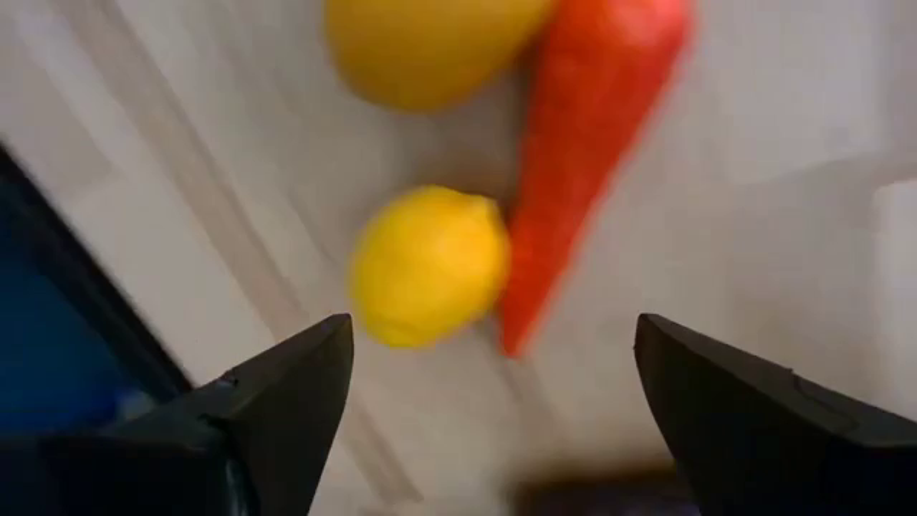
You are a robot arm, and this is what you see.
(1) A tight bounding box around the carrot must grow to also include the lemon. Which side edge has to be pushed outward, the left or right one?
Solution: left
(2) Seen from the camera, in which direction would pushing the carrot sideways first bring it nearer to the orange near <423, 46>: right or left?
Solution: left
